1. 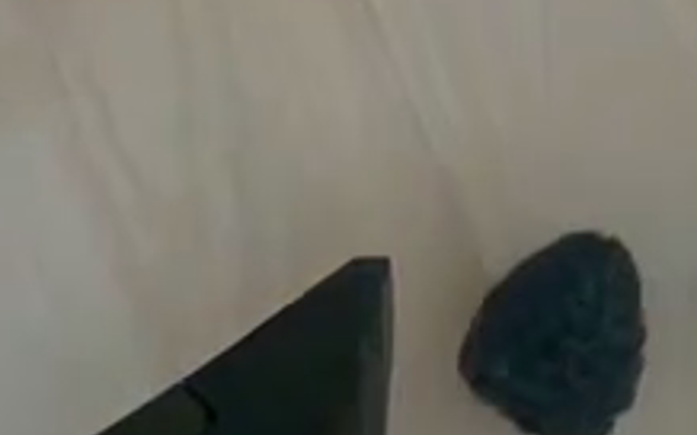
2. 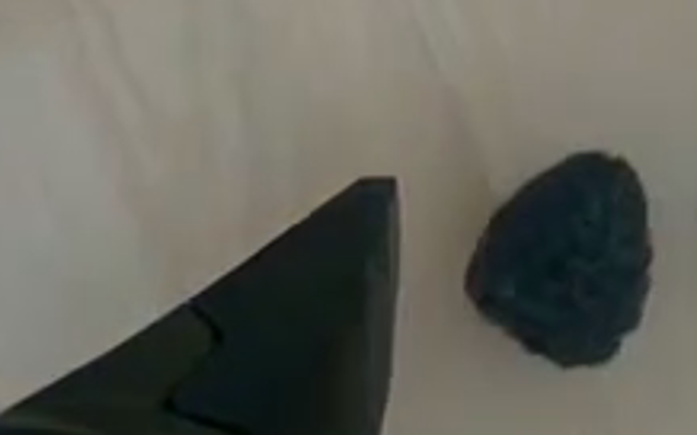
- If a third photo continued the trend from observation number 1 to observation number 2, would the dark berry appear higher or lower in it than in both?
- Higher
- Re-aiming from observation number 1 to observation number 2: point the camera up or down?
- Down
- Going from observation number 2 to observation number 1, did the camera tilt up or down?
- Up
